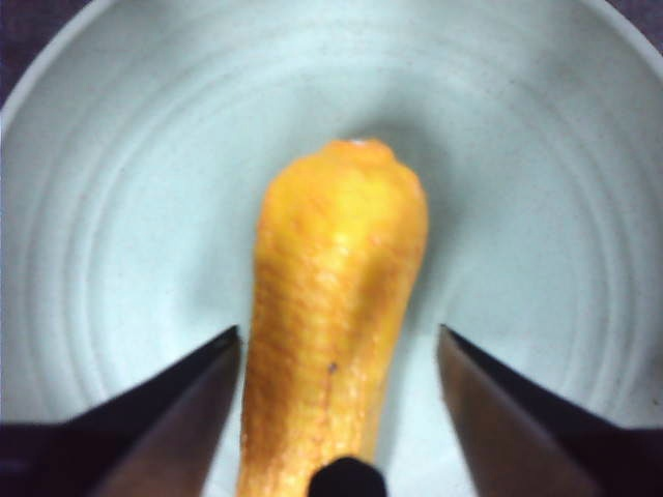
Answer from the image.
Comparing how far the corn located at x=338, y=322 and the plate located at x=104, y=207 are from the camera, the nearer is the corn.
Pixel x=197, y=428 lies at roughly 10 centimeters from the camera.
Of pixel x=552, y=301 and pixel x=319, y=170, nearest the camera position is pixel x=319, y=170.
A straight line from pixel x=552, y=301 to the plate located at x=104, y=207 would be 13 centimeters long.
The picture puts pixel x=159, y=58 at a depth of 12 centimeters.
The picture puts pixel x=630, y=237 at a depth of 13 centimeters.
